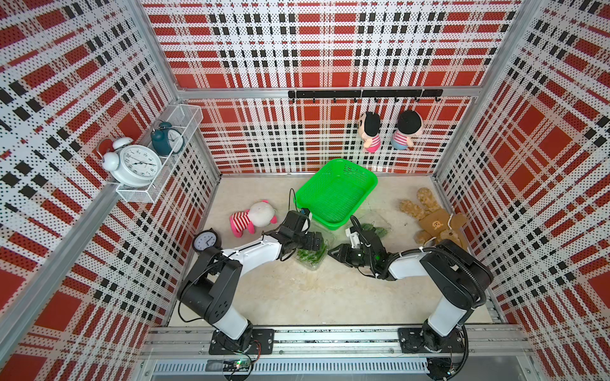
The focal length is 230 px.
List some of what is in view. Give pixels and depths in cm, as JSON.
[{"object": "black hook rail", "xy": [395, 93], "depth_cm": 91.0}, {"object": "pink striped white plush", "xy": [262, 214], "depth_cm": 100.1}, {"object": "small circuit board with wires", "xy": [233, 364], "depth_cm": 70.9}, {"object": "teal alarm clock", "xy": [166, 140], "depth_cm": 72.4}, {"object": "hanging doll blue pants", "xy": [410, 123], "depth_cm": 93.8}, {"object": "white twin-bell alarm clock", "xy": [130, 165], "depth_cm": 62.3}]
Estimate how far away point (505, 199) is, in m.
0.834
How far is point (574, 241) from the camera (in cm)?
60.9
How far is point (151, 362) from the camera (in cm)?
72.5
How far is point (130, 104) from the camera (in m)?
0.708
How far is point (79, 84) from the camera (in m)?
0.559
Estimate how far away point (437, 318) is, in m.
0.615
